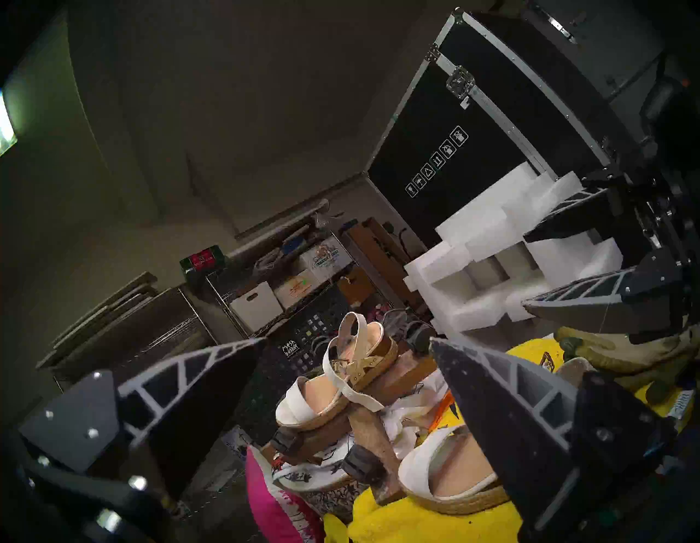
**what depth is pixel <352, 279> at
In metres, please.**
About 2.46 metres

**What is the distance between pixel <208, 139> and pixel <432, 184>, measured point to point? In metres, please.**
About 2.21 metres

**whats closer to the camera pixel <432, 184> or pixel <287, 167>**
Pixel <432, 184>

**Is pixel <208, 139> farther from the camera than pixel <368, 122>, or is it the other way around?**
Pixel <368, 122>

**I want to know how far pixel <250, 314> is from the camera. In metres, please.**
About 2.04 metres

